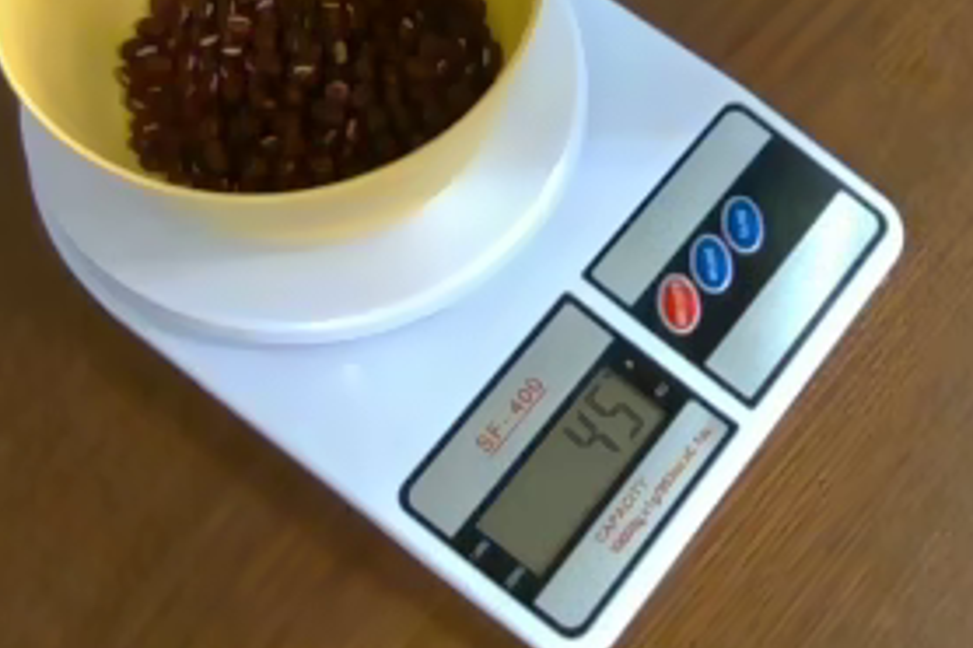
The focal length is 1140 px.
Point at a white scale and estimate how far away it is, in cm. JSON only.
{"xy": [526, 366], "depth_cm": 28.5}
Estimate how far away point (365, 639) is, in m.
0.28
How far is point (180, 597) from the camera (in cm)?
28.3
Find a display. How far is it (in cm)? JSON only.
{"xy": [582, 460], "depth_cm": 28.2}
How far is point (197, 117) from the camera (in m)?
0.28
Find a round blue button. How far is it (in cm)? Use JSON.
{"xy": [712, 260], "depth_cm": 30.1}
